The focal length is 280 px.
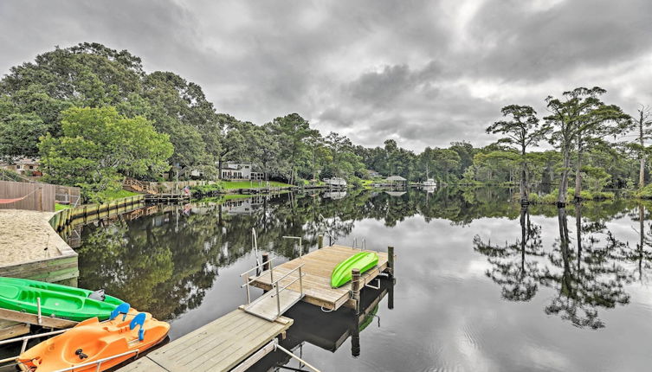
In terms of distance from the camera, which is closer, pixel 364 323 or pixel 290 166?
pixel 364 323

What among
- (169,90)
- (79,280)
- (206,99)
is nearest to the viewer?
(79,280)

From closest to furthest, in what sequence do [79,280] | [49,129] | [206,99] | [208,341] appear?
[208,341]
[79,280]
[49,129]
[206,99]

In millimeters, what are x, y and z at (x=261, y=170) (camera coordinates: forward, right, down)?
(62875, -14638, -3415)

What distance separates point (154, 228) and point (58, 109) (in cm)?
2047

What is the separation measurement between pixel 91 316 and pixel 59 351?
173cm

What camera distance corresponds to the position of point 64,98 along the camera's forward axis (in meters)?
34.9

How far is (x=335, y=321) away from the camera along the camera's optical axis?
7.99 metres

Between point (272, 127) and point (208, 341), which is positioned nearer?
point (208, 341)

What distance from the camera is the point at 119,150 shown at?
25.6m

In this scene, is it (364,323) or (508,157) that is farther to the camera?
(508,157)

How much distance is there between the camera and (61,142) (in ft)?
74.9

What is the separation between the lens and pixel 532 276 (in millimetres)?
11641

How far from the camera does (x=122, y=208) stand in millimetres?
29750

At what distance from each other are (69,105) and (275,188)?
1444 inches

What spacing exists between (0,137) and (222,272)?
1195 inches

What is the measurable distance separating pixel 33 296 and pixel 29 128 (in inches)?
1198

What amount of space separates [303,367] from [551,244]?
671 inches

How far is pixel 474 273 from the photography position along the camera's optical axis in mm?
12125

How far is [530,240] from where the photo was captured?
17.4 metres

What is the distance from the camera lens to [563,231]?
19.4m

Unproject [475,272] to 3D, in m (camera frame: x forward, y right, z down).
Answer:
(12.23, 6.57, 3.82)

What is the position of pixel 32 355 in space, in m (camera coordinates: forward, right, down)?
(4.91, -5.17, 2.98)
